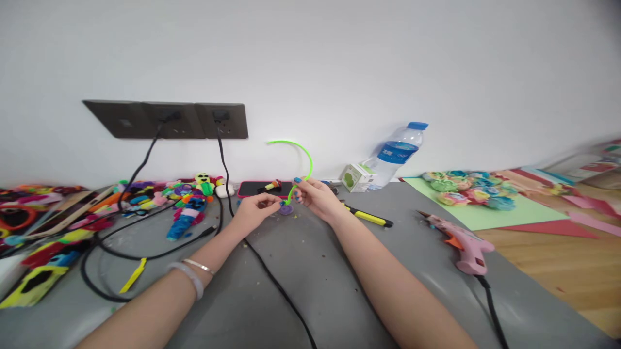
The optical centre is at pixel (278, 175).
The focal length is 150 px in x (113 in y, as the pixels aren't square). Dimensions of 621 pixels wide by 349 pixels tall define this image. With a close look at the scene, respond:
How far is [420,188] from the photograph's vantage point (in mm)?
448

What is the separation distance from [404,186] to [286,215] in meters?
0.39

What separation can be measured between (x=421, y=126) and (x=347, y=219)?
0.953ft

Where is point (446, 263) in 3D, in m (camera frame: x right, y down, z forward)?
(0.297, 0.207, 0.267)

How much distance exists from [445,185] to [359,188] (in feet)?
0.83

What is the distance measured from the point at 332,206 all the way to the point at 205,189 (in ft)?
0.93

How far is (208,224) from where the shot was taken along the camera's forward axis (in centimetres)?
32.0

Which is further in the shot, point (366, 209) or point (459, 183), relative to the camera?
point (459, 183)

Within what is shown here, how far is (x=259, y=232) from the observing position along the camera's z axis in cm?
30.6

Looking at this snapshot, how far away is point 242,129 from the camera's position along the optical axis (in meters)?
0.30

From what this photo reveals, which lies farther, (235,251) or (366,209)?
(366,209)

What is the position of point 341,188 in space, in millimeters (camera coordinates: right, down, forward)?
(177, 51, 424)

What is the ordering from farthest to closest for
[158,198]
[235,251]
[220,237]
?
[158,198] → [235,251] → [220,237]

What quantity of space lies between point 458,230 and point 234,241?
43.4cm

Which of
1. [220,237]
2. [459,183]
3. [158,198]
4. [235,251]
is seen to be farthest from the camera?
[459,183]

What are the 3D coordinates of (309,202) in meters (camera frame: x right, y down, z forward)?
(0.065, 0.073, 0.307)

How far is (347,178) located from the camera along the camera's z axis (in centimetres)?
42.2

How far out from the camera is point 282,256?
267mm

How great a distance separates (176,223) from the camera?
29.7 cm

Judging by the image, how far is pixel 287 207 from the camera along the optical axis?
352 mm

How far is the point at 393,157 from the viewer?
1.118 ft

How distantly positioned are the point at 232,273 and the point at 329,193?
0.24 metres
